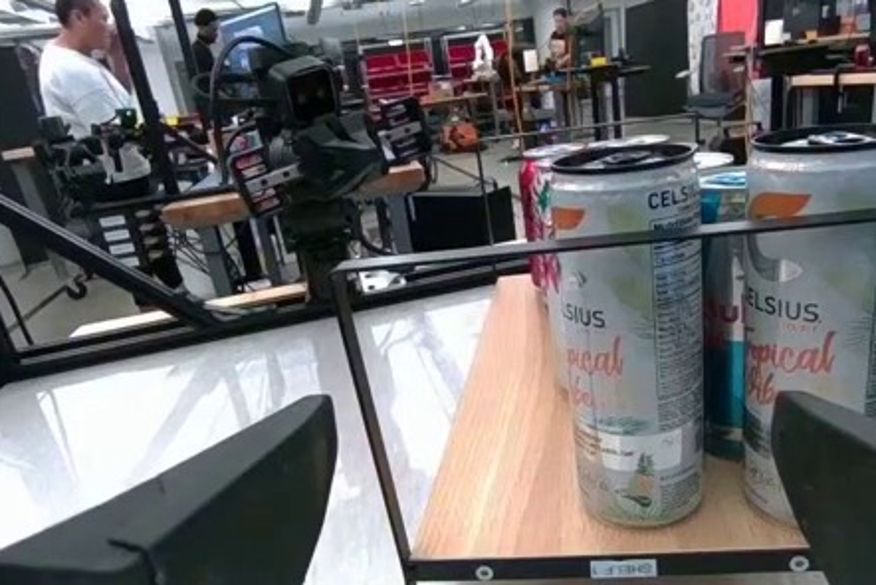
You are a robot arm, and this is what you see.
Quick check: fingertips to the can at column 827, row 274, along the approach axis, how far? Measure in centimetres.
12.0
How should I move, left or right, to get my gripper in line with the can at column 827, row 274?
right
